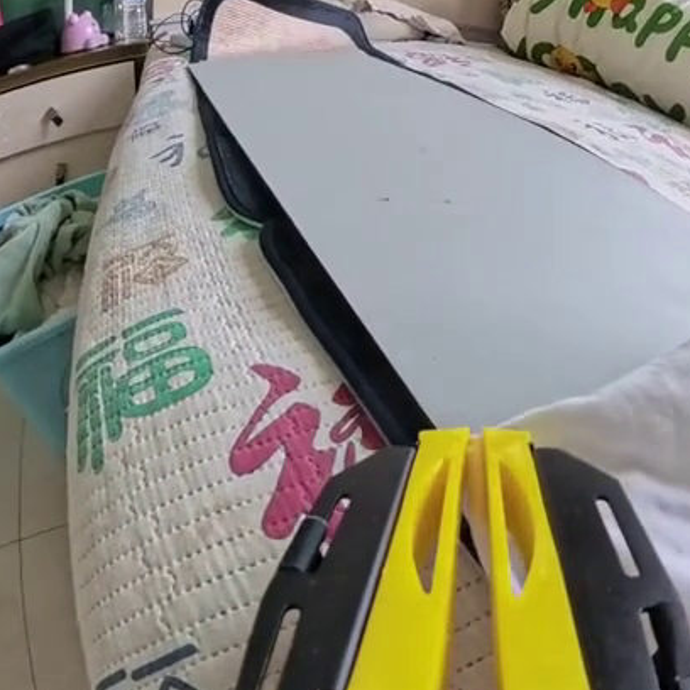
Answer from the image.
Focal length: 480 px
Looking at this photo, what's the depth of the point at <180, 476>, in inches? About 8.2 in.
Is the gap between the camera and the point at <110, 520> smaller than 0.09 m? No.
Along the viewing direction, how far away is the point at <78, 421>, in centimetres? About 26.1 cm.
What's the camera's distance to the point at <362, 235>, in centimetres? About 34.3 cm.
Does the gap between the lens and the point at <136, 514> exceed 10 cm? Yes.
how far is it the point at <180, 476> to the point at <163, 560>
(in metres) About 0.040 m.
